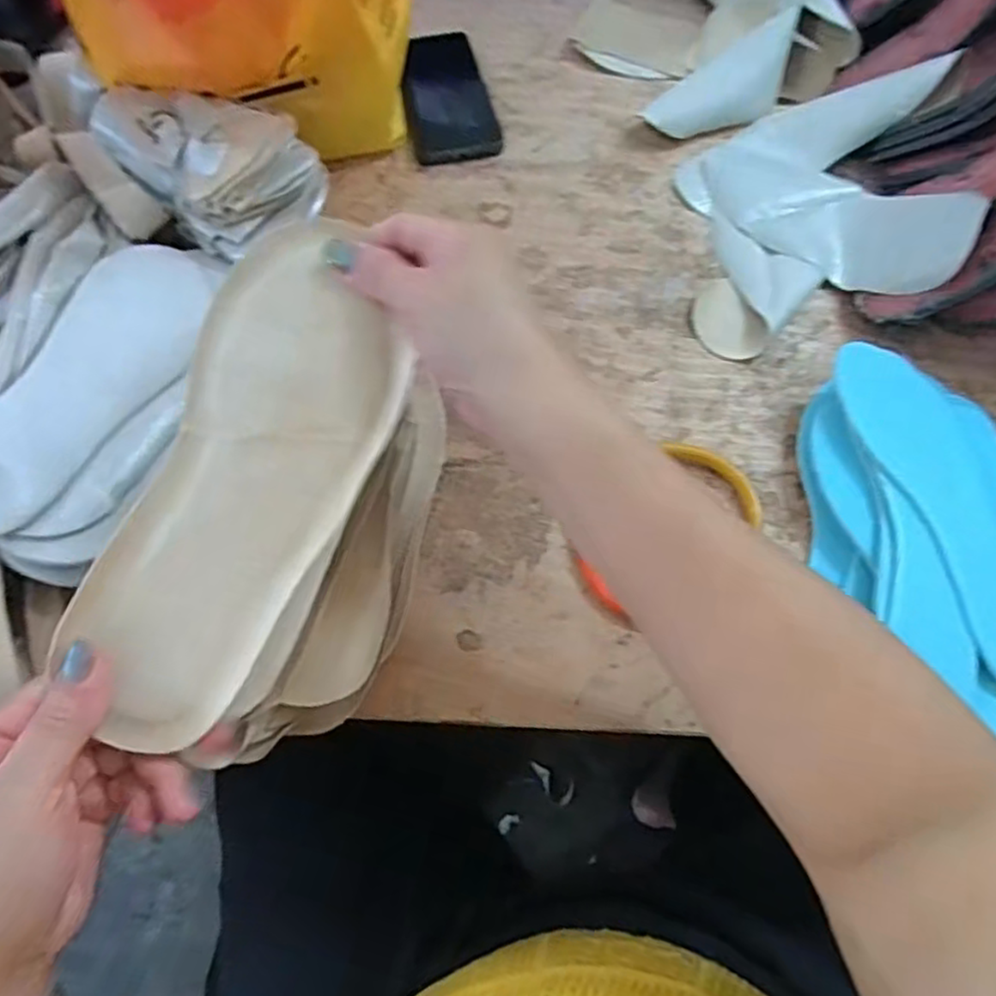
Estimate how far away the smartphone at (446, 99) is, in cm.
60.6
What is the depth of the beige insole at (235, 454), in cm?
29.3
